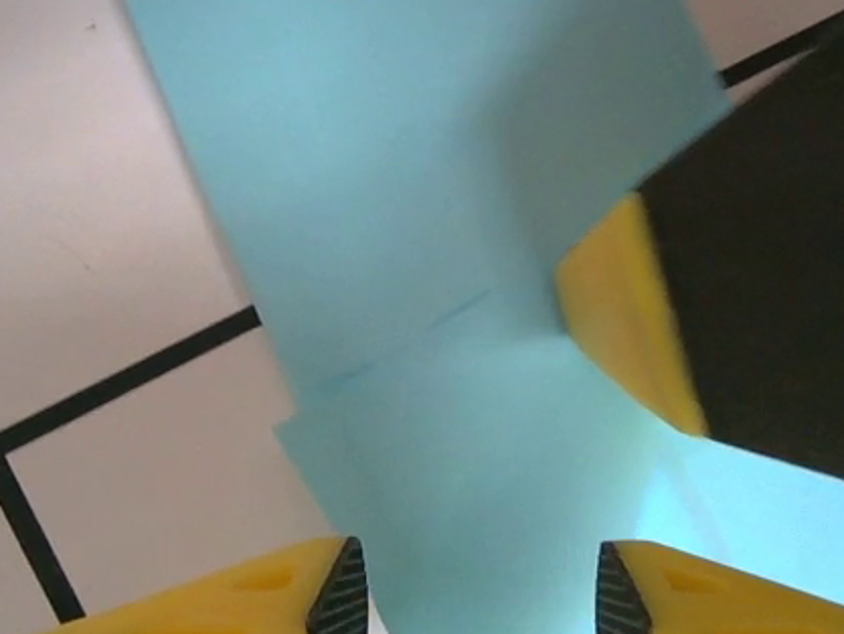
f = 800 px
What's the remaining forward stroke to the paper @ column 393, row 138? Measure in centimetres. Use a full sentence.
The approach depth from the fingertips to the paper @ column 393, row 138 is about 7.2 cm.

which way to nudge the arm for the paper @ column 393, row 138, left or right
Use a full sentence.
In the photo, the paper @ column 393, row 138 is found to the left of the gripper.

